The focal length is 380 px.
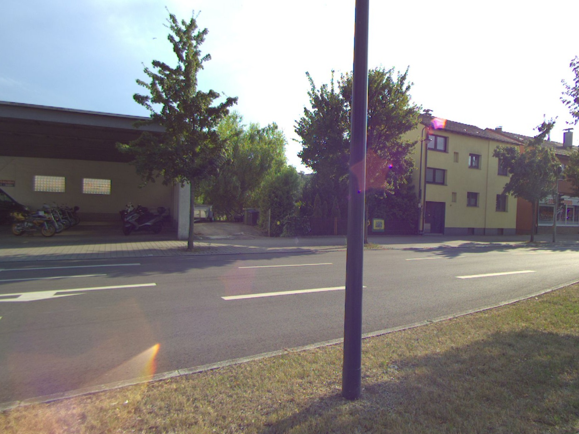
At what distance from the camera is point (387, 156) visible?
713 inches

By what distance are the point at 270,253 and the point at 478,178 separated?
20.8 m

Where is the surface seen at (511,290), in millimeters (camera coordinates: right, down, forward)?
(4348, 1377, 7068)

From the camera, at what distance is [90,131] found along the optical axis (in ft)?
65.3

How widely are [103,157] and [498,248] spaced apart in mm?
28579

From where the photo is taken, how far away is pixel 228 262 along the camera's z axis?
10937 mm

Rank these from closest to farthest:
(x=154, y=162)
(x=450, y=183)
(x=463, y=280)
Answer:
(x=463, y=280)
(x=154, y=162)
(x=450, y=183)

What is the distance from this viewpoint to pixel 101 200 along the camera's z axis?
3402 centimetres

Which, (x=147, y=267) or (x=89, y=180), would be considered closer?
(x=147, y=267)

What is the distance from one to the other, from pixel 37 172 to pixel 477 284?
115ft

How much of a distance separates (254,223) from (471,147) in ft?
54.8

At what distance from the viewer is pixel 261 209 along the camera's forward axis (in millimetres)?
23729

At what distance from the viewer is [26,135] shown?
2215cm

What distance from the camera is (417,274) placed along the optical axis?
912 cm

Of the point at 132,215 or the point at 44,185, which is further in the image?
the point at 44,185

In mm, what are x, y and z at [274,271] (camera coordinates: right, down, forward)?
(-344, 1284, 9264)

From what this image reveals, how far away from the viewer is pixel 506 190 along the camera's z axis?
25.2 metres

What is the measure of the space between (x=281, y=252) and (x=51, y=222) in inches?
430

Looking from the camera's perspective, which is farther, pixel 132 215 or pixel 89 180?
pixel 89 180

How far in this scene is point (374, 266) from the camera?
35.3ft

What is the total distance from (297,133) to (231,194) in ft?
43.7

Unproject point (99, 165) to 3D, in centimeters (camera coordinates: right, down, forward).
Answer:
(-1608, -422, 3386)

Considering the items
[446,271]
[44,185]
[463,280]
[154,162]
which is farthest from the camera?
[44,185]
